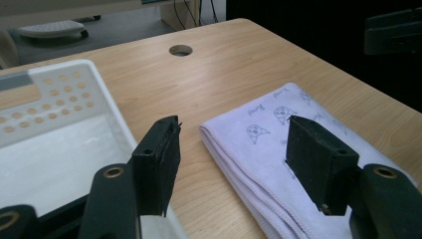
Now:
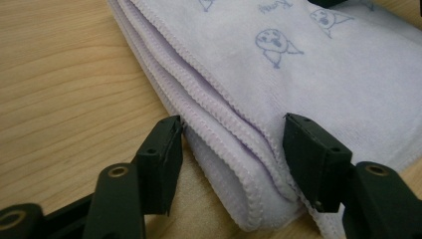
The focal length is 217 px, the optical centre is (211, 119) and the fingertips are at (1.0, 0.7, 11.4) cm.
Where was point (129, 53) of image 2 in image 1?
[215, 166]
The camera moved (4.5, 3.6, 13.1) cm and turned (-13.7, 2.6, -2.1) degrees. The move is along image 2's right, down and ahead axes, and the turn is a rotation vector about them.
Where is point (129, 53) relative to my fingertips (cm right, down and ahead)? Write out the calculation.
Match in image 1: (215, 166)
Lens distortion: small
Without the rotation = (215, 166) rotated by (13.7, -2.6, 2.1) degrees = (204, 113)
Shift in x = 204 - 129 = 75 px
Pixels from centre = 204 - 211 = -7 px
Depth = (focal length * move right - pixels from centre * move ahead) / shift = (217 * 4.5 - (-7) * 13.1) / 75 = (976.5 - (-91.7)) / 75 = 1068.2 / 75 = 14.2 cm
Right of the camera = (x - centre x) * depth / focal length = (129 - 211) * 14.2 / 217 = -5.4 cm
Down from the camera = (y - centre y) * depth / focal length = (53 - 119) * 14.2 / 217 = -4.3 cm
Offset = (right, down, depth) - fingertips = (-5.4, -4.3, 14.2) - (1.0, 0.7, 11.4) = (-6.4, -5.0, 2.8) cm
Is that point where the fingertips would close? no
